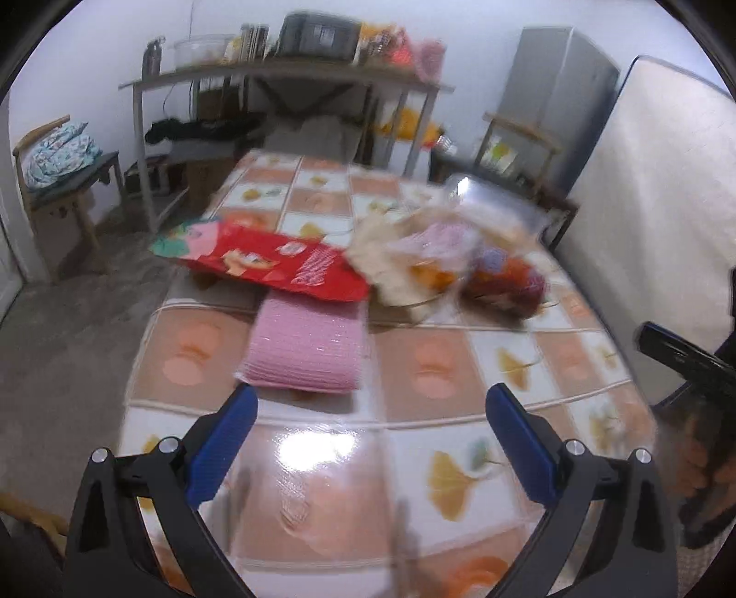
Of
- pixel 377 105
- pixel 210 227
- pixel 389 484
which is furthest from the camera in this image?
pixel 377 105

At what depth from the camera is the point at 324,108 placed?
134.9 centimetres

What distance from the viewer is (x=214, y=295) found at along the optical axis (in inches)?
9.28

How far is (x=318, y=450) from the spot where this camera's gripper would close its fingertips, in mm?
77

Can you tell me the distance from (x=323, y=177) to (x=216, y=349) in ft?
1.276

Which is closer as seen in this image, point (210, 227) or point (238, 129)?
point (210, 227)

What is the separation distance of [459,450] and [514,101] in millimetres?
2126

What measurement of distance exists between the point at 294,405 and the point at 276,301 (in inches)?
3.24

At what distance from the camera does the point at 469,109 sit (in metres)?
1.584

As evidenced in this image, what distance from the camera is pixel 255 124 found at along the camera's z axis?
1031 mm

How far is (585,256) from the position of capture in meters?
1.278

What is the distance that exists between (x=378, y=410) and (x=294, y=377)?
6.6cm

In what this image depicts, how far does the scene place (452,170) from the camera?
1059mm

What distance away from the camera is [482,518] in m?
0.147

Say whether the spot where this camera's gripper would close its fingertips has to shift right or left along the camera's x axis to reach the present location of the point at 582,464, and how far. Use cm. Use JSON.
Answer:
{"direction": "right", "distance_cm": 5.9}

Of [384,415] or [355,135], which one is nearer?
[384,415]

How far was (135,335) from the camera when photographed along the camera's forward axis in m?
0.654

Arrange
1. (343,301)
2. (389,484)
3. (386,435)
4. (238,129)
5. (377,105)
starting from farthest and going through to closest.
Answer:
1. (377,105)
2. (238,129)
3. (343,301)
4. (386,435)
5. (389,484)

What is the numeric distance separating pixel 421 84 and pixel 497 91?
57.04 inches

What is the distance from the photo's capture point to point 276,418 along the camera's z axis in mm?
177

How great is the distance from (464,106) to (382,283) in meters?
2.076

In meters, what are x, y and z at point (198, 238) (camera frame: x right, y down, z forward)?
(-0.172, -0.072, 0.250)

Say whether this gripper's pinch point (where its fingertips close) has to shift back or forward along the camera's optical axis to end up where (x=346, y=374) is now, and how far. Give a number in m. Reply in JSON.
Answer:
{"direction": "forward", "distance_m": 0.058}

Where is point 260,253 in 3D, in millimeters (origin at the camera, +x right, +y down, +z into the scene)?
(-105, -54, 266)

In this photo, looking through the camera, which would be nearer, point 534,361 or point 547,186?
point 534,361

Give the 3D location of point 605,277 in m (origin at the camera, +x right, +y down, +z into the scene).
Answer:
(1.324, -0.170, 1.134)

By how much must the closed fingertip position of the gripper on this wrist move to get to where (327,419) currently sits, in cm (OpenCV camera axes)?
(-2.6, 4.3, 5.5)
